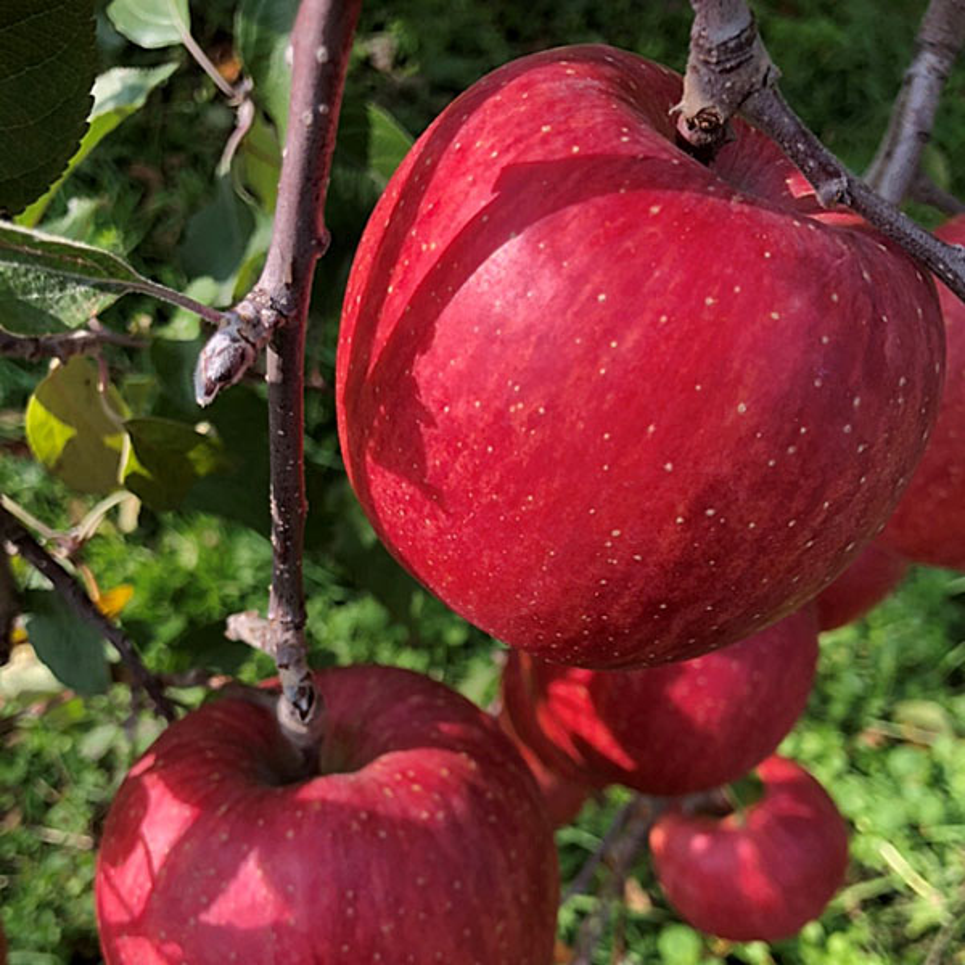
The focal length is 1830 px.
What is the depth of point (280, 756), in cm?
33.1
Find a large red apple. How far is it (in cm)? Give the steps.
Pixel: (621, 370)
Opposite edges: (404, 163), (843, 568)
Size in the image = √((843 − 404)² + (568 − 163)²) = 597 px
True size ≈ 8.2 cm
Depth = focal length × true size ÷ size in the image = 1830 × 8.2 ÷ 597 = 25.1 cm
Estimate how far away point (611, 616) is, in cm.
26.4
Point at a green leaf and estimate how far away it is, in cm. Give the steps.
Pixel: (105, 119)
Opposite edges: (21, 224), (171, 63)
Size in the image = √((171 − 21)² + (224 − 63)²) = 220 px
True size ≈ 4.2 cm
Depth = focal length × true size ÷ size in the image = 1830 × 4.2 ÷ 220 = 34.9 cm
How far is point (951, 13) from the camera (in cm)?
32.4
